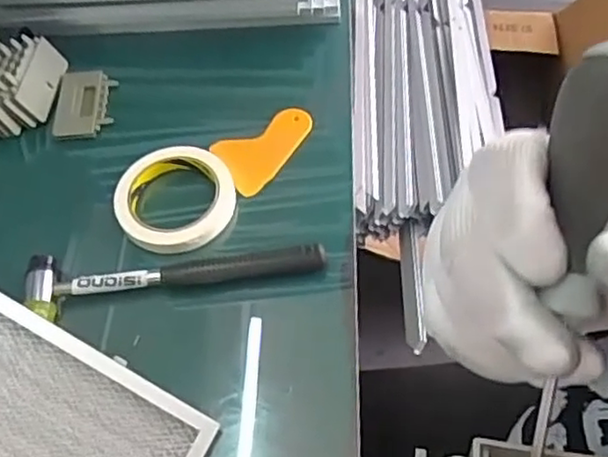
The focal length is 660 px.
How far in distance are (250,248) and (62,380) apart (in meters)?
0.605

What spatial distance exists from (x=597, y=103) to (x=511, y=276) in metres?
0.058

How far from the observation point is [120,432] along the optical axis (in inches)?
17.82

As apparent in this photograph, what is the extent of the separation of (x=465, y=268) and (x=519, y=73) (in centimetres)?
103.1

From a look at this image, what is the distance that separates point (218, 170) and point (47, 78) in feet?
0.717

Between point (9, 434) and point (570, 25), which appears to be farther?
point (570, 25)

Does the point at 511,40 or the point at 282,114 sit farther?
the point at 511,40

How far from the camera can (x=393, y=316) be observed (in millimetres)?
1258

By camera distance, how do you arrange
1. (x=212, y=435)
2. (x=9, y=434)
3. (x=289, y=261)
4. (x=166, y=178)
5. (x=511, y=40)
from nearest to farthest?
(x=9, y=434), (x=212, y=435), (x=289, y=261), (x=166, y=178), (x=511, y=40)

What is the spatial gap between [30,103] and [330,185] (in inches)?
17.69

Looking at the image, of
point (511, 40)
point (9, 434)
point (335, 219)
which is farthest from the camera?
point (511, 40)

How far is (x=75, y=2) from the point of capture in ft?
2.175

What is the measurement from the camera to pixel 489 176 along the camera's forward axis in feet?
0.684

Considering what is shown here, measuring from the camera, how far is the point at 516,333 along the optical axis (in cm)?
20.7

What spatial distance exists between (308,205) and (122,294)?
19.07 inches

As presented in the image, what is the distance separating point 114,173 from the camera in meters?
0.868

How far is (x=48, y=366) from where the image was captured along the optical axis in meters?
0.449

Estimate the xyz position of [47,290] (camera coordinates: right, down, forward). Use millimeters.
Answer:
(-207, 50, 533)

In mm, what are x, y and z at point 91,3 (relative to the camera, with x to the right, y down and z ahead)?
(-216, -228, 668)

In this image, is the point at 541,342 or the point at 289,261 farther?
the point at 289,261

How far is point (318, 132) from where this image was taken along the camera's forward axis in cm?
83.1

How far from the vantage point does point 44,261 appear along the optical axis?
1.753ft

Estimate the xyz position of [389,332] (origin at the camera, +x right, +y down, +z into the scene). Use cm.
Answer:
(16.2, 19.7, 125.8)
